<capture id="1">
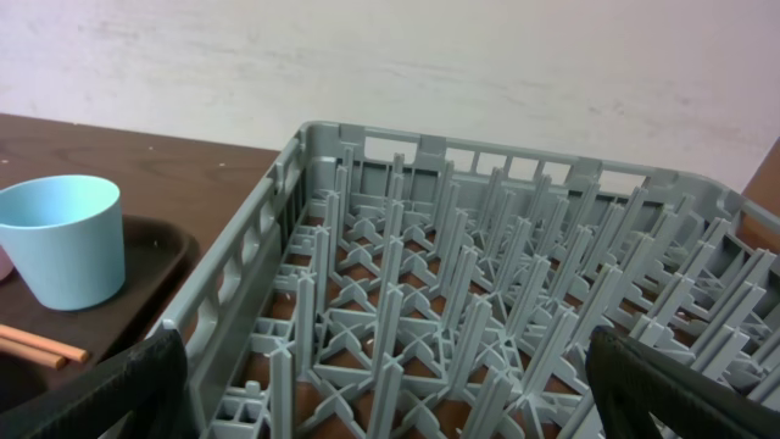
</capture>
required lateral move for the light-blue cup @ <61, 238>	left
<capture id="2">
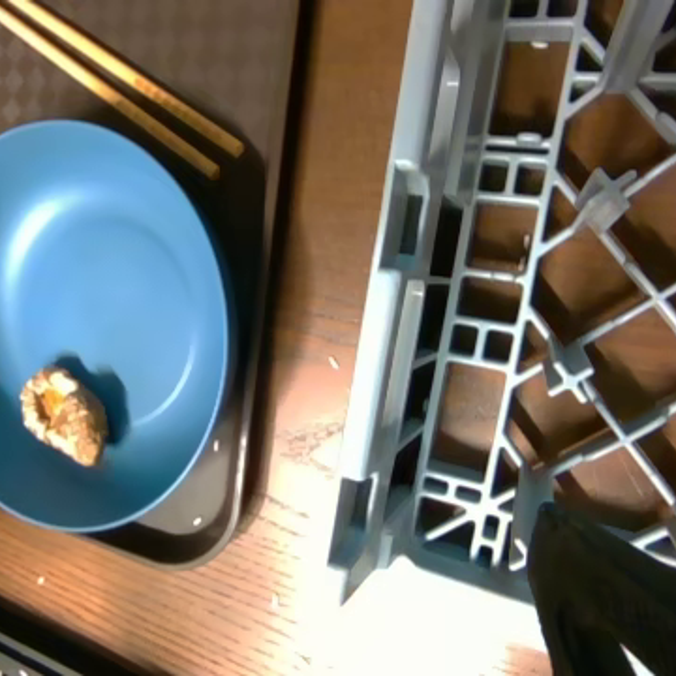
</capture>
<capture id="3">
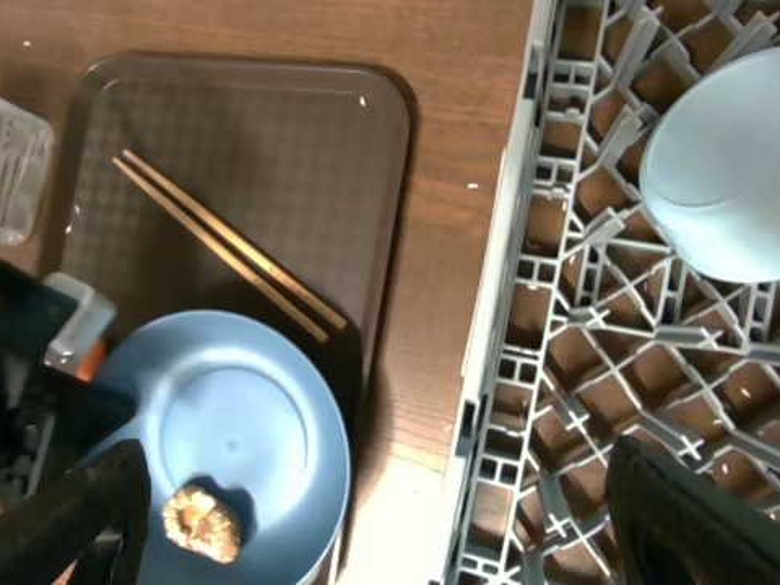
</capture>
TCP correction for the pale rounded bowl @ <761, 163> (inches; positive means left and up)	[-6.9, 0.9]
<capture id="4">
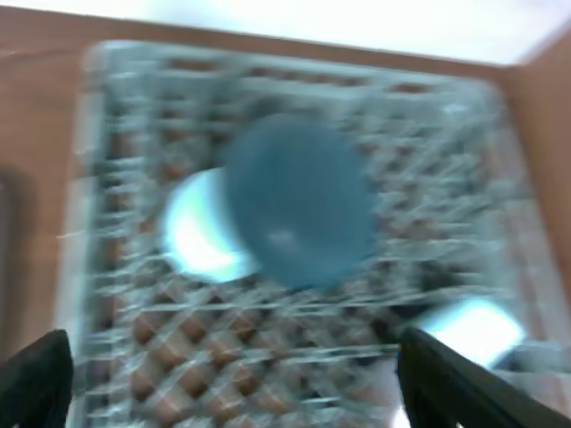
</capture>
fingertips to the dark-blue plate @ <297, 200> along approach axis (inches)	10.9
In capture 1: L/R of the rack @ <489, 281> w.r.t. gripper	right
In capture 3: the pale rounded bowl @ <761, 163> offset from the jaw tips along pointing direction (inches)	6.9
